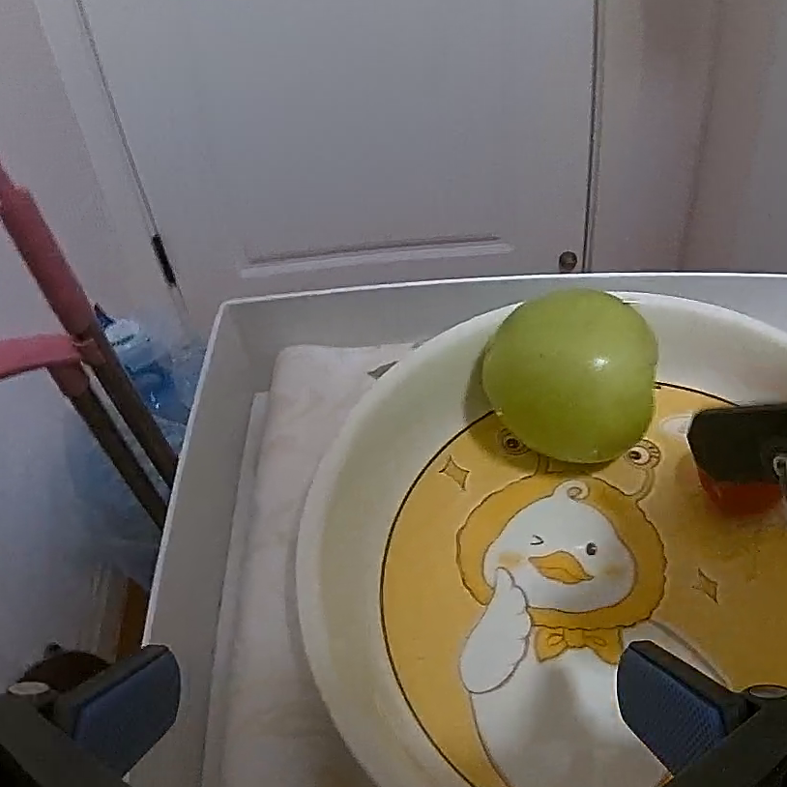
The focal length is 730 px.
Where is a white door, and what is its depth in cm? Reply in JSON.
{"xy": [370, 62], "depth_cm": 96.2}
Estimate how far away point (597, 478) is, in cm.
23.4
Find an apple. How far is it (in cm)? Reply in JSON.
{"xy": [568, 373], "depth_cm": 20.2}
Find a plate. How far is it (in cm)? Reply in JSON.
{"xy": [341, 516], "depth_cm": 20.4}
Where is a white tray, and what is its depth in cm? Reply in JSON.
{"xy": [216, 420], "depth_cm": 23.2}
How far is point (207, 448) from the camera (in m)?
0.22
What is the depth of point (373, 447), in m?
0.22
